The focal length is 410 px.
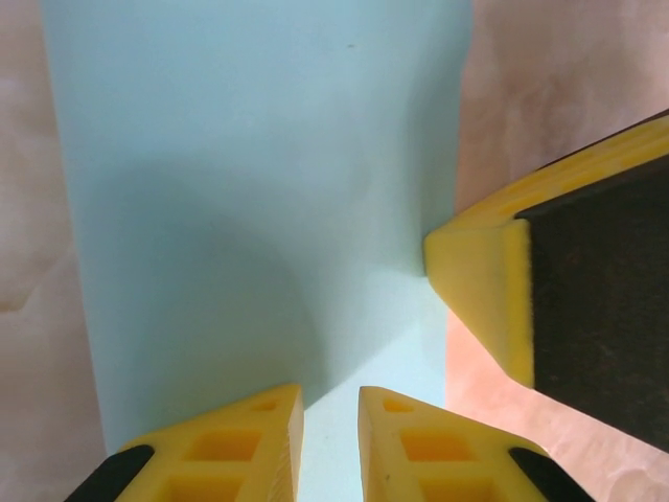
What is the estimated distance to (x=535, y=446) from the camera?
65 millimetres

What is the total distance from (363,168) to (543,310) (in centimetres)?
4.8

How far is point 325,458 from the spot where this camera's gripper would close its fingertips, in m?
0.027

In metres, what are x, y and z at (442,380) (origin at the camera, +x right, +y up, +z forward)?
(0.036, -0.039, 0.127)

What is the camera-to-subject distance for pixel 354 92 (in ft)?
0.294

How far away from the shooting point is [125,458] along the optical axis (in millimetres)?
60

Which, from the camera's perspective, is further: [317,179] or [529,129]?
[529,129]

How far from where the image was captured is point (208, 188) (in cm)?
7.9

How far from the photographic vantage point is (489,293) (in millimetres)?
77

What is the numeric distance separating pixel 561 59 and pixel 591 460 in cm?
18.1

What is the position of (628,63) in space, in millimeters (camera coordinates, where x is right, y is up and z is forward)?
(100, 64, 136)

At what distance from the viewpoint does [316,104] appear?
0.281 ft

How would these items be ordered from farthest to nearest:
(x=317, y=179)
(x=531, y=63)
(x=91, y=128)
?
(x=531, y=63) → (x=317, y=179) → (x=91, y=128)

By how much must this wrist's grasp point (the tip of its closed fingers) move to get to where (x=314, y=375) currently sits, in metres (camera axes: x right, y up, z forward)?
(-0.004, 0.004, 0.008)

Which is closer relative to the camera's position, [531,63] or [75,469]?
[75,469]

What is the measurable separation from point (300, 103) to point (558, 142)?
3.53 inches

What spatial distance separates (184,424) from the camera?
7.1cm

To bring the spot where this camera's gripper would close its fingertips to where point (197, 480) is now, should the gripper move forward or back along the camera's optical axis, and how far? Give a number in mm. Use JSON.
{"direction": "back", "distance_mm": 36}

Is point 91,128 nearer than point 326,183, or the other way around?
point 91,128

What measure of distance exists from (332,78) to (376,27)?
0.016m

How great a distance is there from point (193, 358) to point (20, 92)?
5.5 centimetres

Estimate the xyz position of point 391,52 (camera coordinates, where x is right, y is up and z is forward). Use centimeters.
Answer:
(1.4, 4.5, 9.2)

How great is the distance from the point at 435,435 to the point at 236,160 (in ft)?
0.204

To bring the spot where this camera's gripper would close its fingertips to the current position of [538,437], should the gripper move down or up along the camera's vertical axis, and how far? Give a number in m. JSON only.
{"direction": "down", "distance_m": 0.040}

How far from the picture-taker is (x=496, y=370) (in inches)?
5.50

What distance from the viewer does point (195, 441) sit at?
0.220 ft

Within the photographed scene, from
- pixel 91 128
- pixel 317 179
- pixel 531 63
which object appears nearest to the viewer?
pixel 91 128
